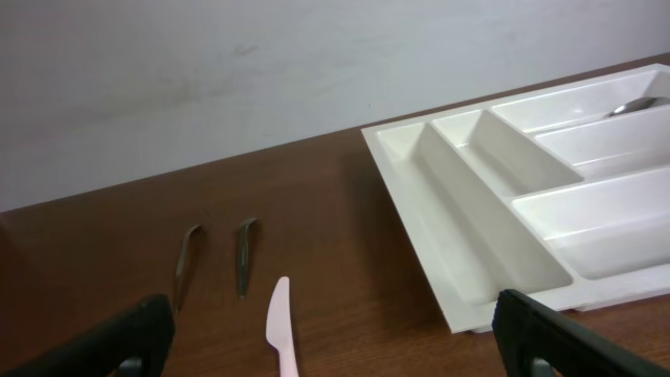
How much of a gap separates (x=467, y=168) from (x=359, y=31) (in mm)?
309

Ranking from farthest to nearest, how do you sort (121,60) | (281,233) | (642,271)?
(121,60) → (281,233) → (642,271)

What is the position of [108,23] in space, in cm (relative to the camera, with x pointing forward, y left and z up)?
(47.8, 32.4, 23.6)

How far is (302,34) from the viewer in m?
0.527

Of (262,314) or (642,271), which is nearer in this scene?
(642,271)

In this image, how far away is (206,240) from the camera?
16.41 inches

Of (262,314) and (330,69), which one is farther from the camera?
(330,69)

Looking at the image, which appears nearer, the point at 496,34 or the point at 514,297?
the point at 514,297

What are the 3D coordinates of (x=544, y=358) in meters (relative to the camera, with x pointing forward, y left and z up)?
(0.074, -0.046, -0.037)

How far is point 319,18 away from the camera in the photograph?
1.708ft

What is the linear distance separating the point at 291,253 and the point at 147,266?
17.9 centimetres

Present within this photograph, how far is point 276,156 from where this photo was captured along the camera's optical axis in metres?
0.579

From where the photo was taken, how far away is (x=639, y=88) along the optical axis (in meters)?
0.476

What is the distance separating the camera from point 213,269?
0.370 meters

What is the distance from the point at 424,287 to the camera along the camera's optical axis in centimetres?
30.0

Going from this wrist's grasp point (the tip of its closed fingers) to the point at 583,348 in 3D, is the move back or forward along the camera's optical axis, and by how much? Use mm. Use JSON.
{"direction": "back", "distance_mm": 33}

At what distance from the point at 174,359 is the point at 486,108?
18.42 inches

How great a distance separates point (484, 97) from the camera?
0.623m

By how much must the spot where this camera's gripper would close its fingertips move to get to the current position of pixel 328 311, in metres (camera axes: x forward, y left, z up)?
(0.203, 0.006, -0.073)

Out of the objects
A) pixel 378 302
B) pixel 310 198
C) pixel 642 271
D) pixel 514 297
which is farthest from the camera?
pixel 310 198

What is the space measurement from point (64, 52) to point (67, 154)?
0.165 meters

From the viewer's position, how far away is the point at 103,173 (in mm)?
583

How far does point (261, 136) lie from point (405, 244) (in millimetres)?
357

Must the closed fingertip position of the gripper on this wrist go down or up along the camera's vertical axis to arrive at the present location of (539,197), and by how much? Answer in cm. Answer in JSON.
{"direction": "up", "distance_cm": 2.7}

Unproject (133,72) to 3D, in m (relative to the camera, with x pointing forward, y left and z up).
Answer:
(0.514, 0.309, 0.178)

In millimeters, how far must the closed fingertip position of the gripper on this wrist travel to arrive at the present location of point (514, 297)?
48

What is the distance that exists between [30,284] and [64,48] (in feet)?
1.073
